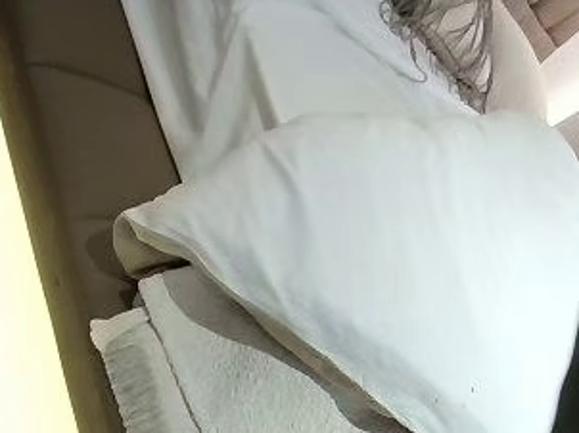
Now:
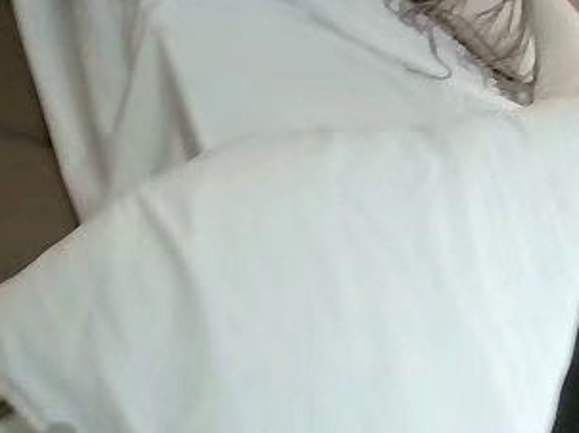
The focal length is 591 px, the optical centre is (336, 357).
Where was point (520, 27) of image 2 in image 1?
[480, 45]
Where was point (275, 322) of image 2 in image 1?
[344, 226]
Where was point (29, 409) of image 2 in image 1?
[203, 258]
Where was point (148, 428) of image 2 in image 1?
[274, 277]
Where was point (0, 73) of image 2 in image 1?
[116, 41]
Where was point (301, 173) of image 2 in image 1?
[355, 140]
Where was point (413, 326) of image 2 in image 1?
[419, 241]
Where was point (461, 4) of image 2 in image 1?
[437, 22]
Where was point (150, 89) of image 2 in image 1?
[238, 69]
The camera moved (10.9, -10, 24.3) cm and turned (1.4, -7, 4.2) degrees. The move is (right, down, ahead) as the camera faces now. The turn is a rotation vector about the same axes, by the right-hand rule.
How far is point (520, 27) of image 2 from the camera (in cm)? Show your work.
Same point in image 1: (480, 45)
Lens distortion: small
Without the rotation = (480, 45) rotated by (-1.4, 7, -4.2) degrees = (533, 40)
Parallax in x = 533 - 520 = 13 px
Pixels from centre = 533 - 336 = 197 px
Depth = (focal length × move right - pixels from centre × move ahead) / parallax = (591 × 10.9 - 197 × 24.3) / 13 = (6441.9 - 4787.1) / 13 = 1654.8 / 13 = 127.3 cm
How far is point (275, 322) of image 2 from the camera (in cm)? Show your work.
Same point in image 1: (344, 226)
Lens distortion: small
Without the rotation = (344, 226) rotated by (-1.4, 7, -4.2) degrees = (407, 237)
Parallax in x = 407 - 275 = 132 px
Pixels from centre = 407 - 336 = 71 px
Depth = (focal length × move right - pixels from centre × move ahead) / parallax = (591 × 10.9 - 71 × 24.3) / 132 = (6441.9 - 1725.3) / 132 = 4716.6 / 132 = 35.7 cm
